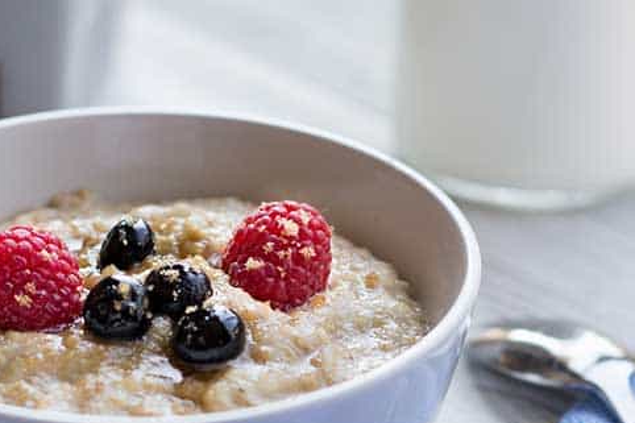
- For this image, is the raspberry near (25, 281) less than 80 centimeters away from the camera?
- yes
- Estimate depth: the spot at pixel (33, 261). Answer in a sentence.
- The camera is 36.0 centimeters from the spot at pixel (33, 261).
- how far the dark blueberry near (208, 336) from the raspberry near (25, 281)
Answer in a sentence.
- They're about 3.8 centimeters apart.
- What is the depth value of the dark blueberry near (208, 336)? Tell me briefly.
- Approximately 34.8 centimeters.
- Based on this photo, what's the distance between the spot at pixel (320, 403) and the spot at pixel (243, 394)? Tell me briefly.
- Around 2.6 centimeters, point to point.
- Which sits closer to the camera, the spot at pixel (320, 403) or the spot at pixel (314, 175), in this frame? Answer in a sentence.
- The spot at pixel (320, 403) is in front.
